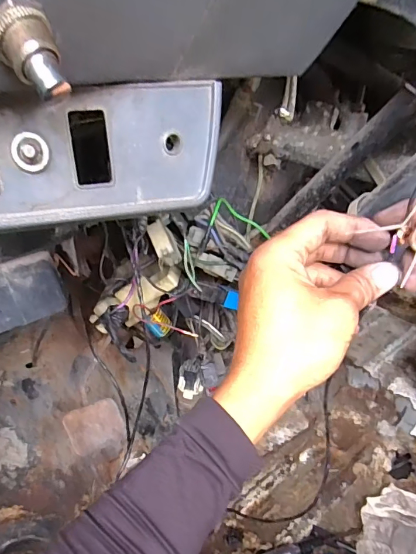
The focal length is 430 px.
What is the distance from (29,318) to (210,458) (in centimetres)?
17.2

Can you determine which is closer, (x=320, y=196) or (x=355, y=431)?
(x=320, y=196)

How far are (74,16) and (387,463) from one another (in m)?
0.674

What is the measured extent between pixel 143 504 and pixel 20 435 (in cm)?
37.5

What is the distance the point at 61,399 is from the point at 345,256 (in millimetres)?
439

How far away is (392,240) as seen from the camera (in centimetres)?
29.6

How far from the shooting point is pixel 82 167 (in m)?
0.205

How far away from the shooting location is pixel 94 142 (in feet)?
0.674

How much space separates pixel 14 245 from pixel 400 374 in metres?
0.643

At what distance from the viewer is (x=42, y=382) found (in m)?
0.583

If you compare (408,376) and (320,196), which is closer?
(320,196)

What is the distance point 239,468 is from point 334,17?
24.6cm

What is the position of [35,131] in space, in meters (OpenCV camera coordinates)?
(-0.073, -0.059, 0.192)

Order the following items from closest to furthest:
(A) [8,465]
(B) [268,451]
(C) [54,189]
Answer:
(C) [54,189] → (A) [8,465] → (B) [268,451]

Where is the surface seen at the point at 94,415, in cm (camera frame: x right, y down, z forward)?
(-11.8, 14.5, 42.5)

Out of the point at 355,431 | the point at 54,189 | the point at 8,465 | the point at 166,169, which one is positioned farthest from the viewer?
the point at 355,431

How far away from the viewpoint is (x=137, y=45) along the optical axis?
0.602 feet

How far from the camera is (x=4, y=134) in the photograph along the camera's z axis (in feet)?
0.619

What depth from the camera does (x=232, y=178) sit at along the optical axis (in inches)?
17.00

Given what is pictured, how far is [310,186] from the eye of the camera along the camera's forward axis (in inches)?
14.80

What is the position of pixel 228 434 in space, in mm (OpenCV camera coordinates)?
(12, 92, 237)

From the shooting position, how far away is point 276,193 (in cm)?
47.9
